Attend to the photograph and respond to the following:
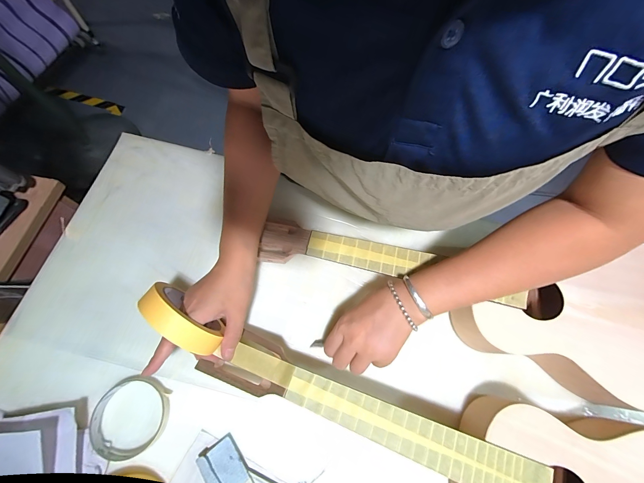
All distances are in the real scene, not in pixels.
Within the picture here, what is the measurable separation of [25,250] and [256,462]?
23.81 inches

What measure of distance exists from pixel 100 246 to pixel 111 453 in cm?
26.4

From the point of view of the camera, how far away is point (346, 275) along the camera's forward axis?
415 millimetres

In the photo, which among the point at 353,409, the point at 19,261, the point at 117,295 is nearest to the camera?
the point at 353,409

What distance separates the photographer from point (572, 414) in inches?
14.29

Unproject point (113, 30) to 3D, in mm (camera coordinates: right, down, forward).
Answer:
(-1038, -1051, 1430)

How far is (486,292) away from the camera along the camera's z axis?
0.930ft

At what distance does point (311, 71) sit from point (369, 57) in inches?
1.48

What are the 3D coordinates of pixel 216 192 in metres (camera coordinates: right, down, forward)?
(-0.166, -0.077, 0.449)

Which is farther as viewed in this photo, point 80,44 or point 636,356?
point 80,44

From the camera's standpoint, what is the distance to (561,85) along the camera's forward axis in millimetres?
134

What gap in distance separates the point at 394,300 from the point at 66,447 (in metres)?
0.40

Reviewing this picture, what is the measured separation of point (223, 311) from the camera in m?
0.31

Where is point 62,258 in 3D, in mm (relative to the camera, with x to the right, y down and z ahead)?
(-371, 25, 410)

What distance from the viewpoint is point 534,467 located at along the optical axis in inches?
11.13

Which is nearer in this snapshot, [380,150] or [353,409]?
[380,150]

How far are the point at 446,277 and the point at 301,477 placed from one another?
0.934ft

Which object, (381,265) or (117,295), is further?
(117,295)

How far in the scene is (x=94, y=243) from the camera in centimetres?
41.9

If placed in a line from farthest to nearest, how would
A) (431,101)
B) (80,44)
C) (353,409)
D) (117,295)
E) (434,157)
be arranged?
1. (80,44)
2. (117,295)
3. (353,409)
4. (434,157)
5. (431,101)

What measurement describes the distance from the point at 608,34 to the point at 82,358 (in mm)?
542

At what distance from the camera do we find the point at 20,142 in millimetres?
1131

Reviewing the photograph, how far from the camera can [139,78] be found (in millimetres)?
1401
